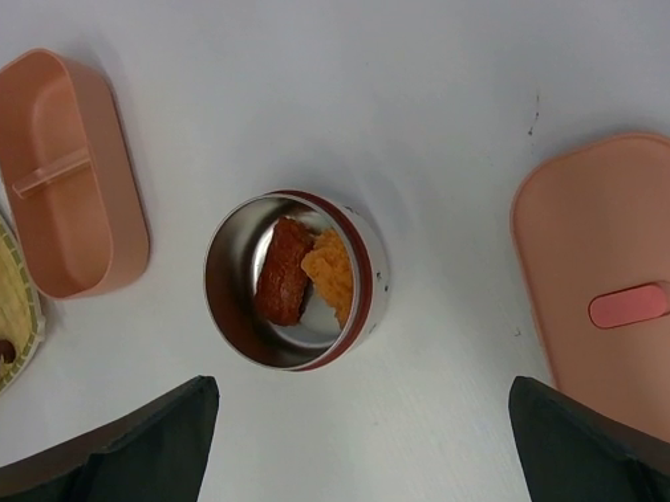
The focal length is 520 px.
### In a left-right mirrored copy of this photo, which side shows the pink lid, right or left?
Left

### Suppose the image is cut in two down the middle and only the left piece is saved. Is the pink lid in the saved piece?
No

